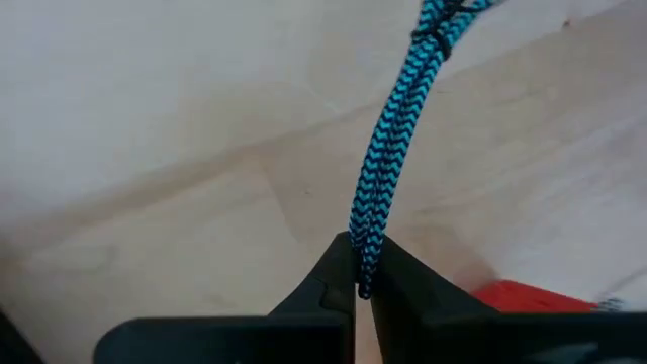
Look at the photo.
What depth does the camera see the doubled-up stretch at 366,248 at? In mm, please. Use a full sentence. Answer: Measured from the camera, the doubled-up stretch at 366,248 is 90 mm away.
What depth does the camera see pixel 472,86 at? In mm, please. Use a full sentence. Answer: Measured from the camera, pixel 472,86 is 167 mm away.
What depth does the camera see pixel 51,104 at? In mm, please. Use a full sentence. Answer: Measured from the camera, pixel 51,104 is 113 mm away.
What depth does the camera see pixel 606,97 at? In mm, please. Use a full sentence. Answer: Measured from the camera, pixel 606,97 is 197 mm away.
